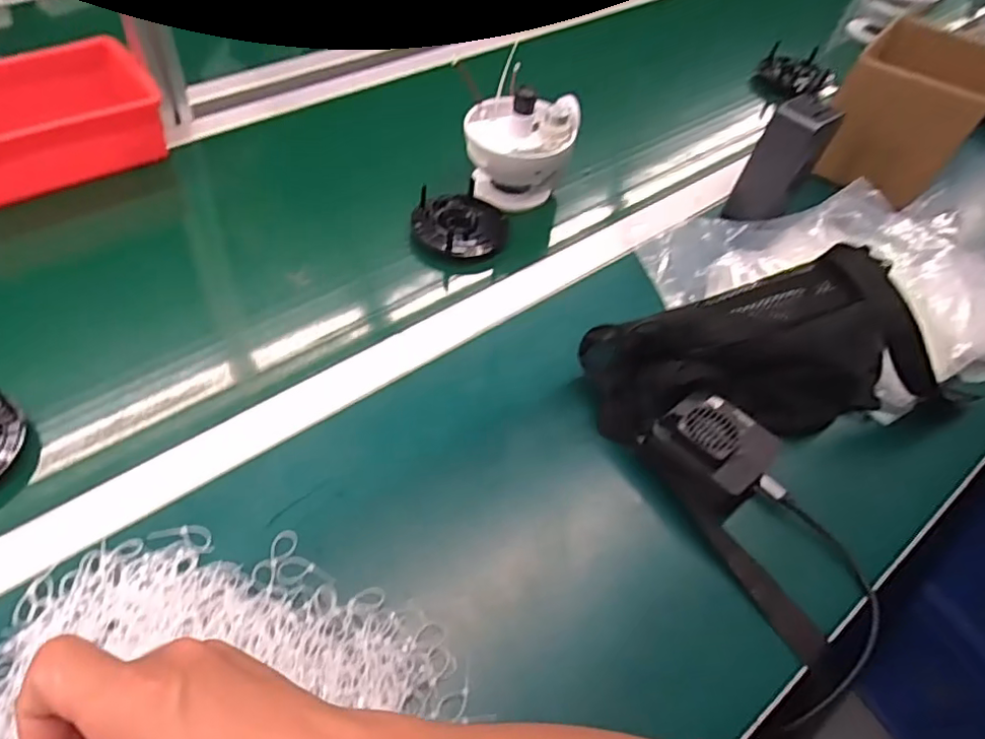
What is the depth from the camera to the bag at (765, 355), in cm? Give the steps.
Edge pixels: (594, 398), (915, 317)
Real size across the line of sight ~ 27.9 cm
Apparent size = sqrt((915 - 594)**2 + (398 - 317)**2) = 331 px
Focal length ~ 600 px
Distance from the camera = focal length * real size / apparent size = 600 * 27.9 / 331 = 50.6 cm
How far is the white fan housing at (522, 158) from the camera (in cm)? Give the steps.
Edge pixels: (519, 89), (519, 212)
Real size across the line of sight ~ 13.6 cm
Apparent size = 212 - 89 = 123 px
Distance from the camera = focal length * real size / apparent size = 600 * 13.6 / 123 = 66.3 cm
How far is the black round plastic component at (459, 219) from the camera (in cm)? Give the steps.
Edge pixels: (409, 223), (509, 223)
Real size across the line of sight ~ 10.7 cm
Apparent size = 509 - 409 = 100 px
Distance from the camera = focal length * real size / apparent size = 600 * 10.7 / 100 = 64.2 cm
